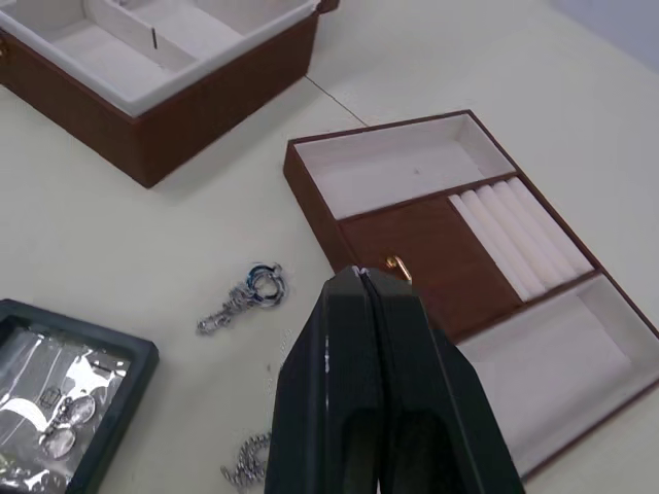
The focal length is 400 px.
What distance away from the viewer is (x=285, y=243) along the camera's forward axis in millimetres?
241

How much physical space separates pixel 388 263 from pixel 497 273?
0.226 ft

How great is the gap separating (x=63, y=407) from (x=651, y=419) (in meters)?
0.321

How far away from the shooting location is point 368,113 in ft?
1.069

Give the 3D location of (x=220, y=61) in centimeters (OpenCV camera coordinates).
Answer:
(-6.1, -10.6, 22.8)

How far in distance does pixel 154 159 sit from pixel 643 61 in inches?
24.09

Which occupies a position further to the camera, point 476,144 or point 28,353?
point 476,144

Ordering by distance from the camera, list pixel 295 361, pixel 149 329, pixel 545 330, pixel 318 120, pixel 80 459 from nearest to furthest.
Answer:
pixel 295 361 < pixel 80 459 < pixel 149 329 < pixel 545 330 < pixel 318 120

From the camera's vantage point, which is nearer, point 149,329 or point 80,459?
point 80,459

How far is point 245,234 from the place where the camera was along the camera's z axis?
0.782ft

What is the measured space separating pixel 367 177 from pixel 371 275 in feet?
0.630

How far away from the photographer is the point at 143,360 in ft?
0.563

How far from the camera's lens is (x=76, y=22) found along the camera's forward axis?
0.886 ft

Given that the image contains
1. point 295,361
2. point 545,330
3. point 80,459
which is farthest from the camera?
point 545,330

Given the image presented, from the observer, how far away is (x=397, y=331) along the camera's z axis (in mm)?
67

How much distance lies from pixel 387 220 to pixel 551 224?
0.120 m

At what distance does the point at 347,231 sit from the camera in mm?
220

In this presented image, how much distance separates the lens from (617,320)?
9.45 inches

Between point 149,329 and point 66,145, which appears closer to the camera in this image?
point 149,329

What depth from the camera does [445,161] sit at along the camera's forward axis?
297 mm

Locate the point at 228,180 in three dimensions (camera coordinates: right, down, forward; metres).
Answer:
(-0.063, -0.041, 0.255)

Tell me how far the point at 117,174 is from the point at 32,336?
10.4cm

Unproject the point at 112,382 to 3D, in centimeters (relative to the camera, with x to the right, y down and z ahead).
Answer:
(-9.6, 6.1, 17.7)
